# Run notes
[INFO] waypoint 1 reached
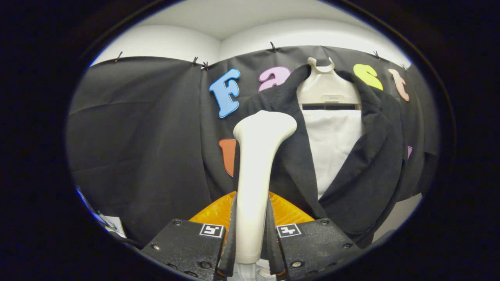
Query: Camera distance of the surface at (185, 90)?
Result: Roughly 75 centimetres.
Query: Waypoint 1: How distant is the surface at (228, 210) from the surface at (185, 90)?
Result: Close to 95 centimetres.
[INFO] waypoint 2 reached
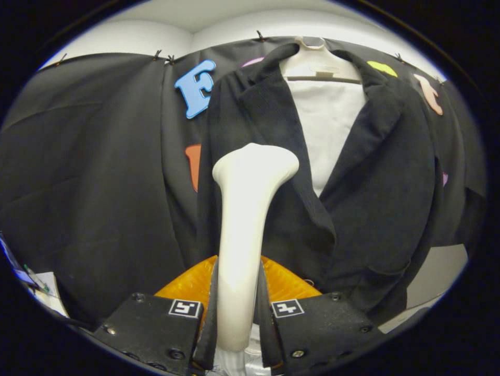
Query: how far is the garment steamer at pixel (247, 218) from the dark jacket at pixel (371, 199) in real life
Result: I get 17 centimetres.
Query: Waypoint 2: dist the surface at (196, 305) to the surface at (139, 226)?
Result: 84 centimetres or so.
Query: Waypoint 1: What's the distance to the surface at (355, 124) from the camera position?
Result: 16 centimetres or so.
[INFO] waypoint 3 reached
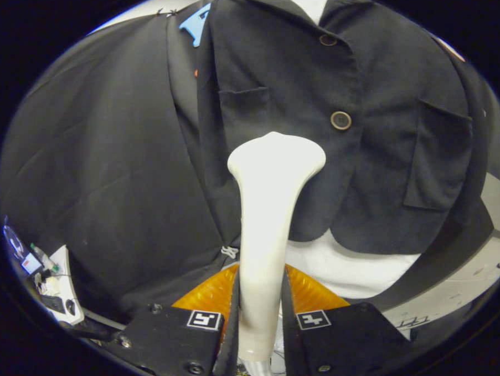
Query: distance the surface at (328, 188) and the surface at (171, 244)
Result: The distance is about 98 centimetres.
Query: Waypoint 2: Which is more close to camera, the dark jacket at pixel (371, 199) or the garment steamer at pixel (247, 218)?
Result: The garment steamer is closer to the camera.
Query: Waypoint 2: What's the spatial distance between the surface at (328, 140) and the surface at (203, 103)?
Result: Roughly 71 centimetres in a straight line.
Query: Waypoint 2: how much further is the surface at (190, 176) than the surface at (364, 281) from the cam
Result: Depth difference is 62 centimetres.
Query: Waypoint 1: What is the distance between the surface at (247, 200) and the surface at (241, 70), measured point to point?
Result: I get 91 centimetres.
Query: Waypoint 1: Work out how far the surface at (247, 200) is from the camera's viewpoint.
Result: I'd estimate 11 centimetres.
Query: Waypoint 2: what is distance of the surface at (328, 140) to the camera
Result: It's about 19 centimetres away.
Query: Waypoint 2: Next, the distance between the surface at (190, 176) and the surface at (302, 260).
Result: approx 71 centimetres
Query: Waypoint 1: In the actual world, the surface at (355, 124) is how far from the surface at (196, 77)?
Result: I'd say 107 centimetres.
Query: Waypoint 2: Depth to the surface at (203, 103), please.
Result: The depth is 69 centimetres.
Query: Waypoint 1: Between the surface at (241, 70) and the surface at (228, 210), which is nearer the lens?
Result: The surface at (228, 210), I think.
